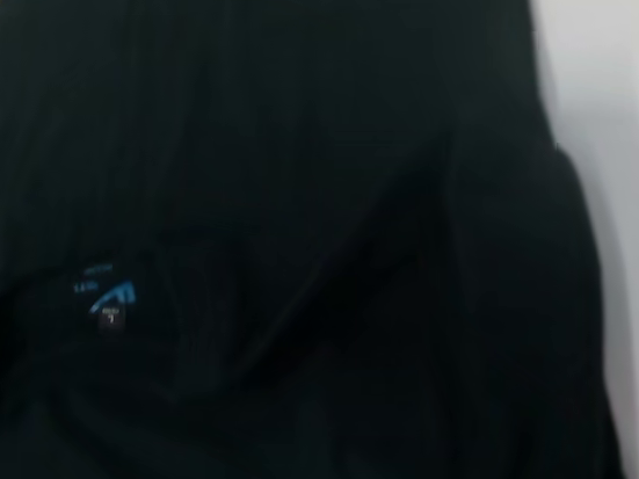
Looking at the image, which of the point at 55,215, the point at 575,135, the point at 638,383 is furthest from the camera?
the point at 55,215

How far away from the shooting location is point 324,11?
14.30 inches

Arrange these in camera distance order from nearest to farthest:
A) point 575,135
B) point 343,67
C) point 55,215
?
point 575,135
point 343,67
point 55,215

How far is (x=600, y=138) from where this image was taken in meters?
0.26

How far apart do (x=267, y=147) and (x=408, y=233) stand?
0.315 ft

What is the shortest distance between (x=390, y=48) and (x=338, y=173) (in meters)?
0.07

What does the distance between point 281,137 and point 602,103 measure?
0.488ft

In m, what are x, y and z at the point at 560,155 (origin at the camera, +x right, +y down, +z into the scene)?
(0.091, -0.031, 0.263)

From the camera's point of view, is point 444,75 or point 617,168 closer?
point 617,168

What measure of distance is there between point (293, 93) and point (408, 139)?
0.07 metres

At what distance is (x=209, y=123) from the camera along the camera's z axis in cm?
37.6

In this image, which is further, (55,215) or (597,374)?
(55,215)

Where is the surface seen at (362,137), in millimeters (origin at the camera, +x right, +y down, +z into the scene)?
(20, -47, 321)

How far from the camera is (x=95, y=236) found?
391 millimetres

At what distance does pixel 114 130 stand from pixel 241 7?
0.338ft

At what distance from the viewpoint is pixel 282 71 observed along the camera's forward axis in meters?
0.36

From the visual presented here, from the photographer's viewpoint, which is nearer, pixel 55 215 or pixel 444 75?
pixel 444 75

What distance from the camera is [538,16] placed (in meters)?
0.29

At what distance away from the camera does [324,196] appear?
31.9cm

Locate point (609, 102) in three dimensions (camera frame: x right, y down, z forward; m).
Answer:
(0.108, -0.051, 0.262)

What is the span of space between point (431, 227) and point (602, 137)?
0.235ft

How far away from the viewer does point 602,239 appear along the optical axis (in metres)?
0.25

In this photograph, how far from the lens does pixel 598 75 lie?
0.877ft
